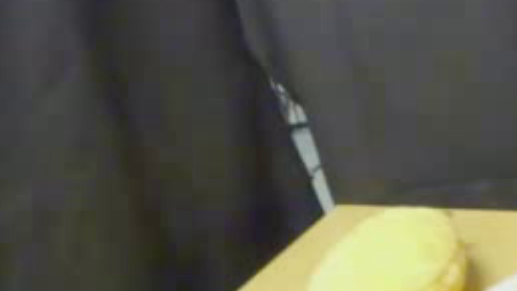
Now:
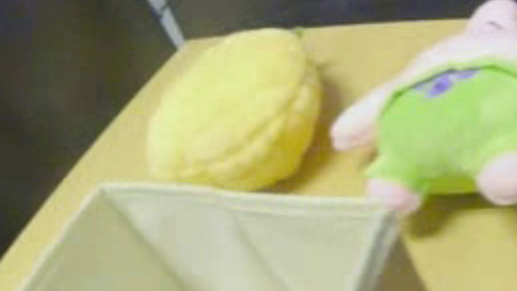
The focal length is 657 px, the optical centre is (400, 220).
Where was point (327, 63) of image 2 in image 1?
[473, 244]
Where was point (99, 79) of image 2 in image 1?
[253, 228]
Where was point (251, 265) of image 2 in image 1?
out of view
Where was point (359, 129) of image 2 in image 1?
out of view
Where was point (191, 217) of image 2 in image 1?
out of view
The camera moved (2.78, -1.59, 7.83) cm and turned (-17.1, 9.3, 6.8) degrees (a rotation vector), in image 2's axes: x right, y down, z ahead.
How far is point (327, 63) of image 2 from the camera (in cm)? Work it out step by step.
In image 1: (473, 244)
Lens distortion: too large to triangulate
Depth ~ 70.5 cm
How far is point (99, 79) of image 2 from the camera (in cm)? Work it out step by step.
In image 1: (253, 228)
Lens distortion: too large to triangulate
Depth ~ 89.1 cm
